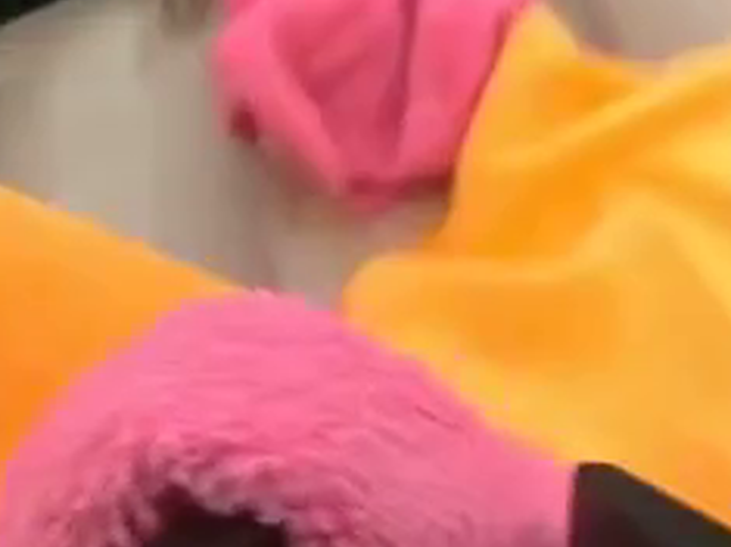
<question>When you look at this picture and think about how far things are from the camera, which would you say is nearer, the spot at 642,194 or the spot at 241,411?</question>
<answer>the spot at 241,411</answer>
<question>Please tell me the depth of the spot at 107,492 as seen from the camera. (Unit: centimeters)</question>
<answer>9.8cm</answer>
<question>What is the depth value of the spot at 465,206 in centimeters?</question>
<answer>34.3cm</answer>
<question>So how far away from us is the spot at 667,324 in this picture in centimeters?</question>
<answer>31.3cm</answer>
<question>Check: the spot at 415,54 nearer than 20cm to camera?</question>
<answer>no</answer>
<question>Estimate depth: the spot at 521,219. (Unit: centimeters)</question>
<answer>33.9cm</answer>
